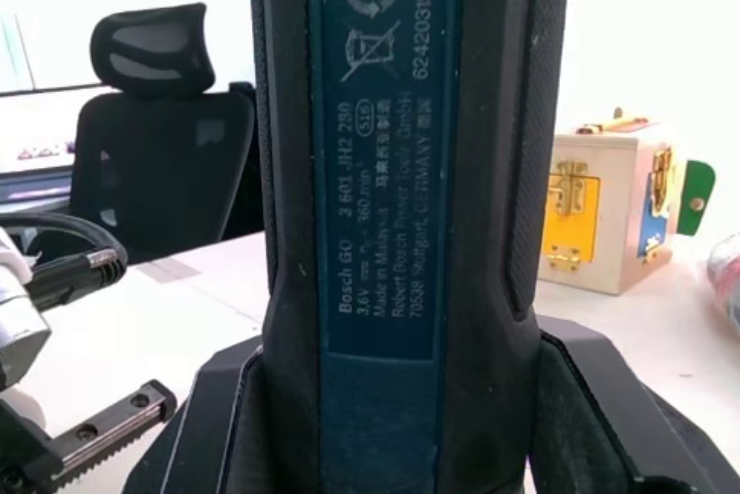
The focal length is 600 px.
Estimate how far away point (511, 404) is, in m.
0.077
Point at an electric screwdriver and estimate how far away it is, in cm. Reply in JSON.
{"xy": [410, 75], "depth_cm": 6.2}
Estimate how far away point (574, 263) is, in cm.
49.3
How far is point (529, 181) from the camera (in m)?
0.067
